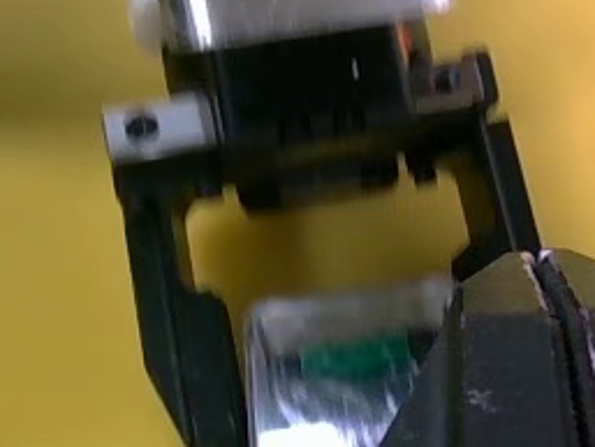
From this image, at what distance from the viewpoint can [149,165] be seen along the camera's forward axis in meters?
0.16

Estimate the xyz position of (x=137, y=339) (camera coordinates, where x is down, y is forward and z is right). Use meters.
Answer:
(0.024, 0.198, -0.032)

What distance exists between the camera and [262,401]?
0.467ft

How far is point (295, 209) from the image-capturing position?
0.19 meters

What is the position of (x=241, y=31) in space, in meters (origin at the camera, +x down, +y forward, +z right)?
(-0.026, 0.126, -0.007)

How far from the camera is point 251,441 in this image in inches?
5.54

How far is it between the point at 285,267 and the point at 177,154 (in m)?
0.05

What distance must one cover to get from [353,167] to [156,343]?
5.1cm

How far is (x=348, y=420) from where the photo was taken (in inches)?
5.52

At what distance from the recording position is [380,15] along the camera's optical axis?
126mm

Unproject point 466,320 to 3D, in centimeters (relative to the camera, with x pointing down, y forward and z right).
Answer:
(0.8, 7.1, 1.3)

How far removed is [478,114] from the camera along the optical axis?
0.17m

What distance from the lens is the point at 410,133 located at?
0.17 m

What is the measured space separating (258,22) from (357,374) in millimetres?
56

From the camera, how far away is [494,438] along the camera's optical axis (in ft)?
0.20

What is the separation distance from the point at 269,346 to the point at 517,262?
65 millimetres
